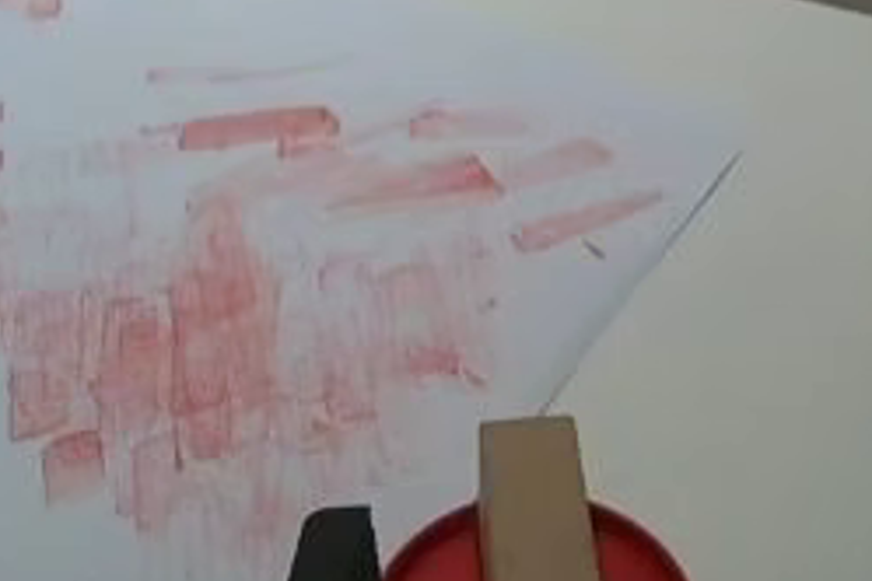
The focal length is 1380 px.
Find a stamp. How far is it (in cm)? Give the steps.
Location: (534, 565)
Edge pixels: (486, 573), (597, 565)
Size in pixels = sqrt((597 - 486)^2 + (573 - 565)^2) = 111 px
Physical size: about 1.9 cm
Distance from the camera = focal length * physical size / size in pixels = 1380 * 1.9 / 111 = 23.6 cm
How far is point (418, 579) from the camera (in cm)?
26.4
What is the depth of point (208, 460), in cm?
29.7
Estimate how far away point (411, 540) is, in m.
0.266
